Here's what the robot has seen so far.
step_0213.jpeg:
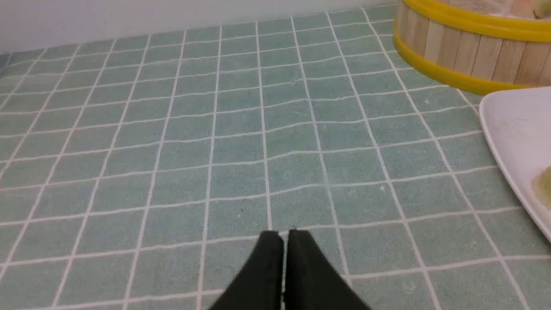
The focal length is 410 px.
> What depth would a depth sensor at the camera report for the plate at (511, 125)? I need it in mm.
336
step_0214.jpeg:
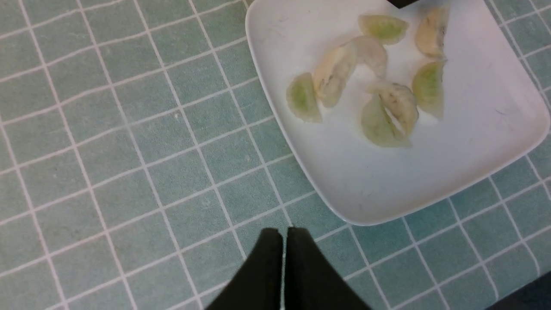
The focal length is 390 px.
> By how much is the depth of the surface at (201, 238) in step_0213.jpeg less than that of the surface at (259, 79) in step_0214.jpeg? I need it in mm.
66
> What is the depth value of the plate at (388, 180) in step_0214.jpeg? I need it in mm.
351
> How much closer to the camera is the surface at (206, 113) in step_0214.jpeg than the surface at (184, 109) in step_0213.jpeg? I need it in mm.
70
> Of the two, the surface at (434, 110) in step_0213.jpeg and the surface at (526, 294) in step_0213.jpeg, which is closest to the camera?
surface at (526, 294) in step_0213.jpeg
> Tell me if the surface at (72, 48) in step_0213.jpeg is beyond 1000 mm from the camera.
no
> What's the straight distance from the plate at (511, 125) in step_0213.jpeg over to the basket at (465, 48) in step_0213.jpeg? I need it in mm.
86
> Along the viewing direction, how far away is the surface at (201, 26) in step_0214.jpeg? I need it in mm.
369
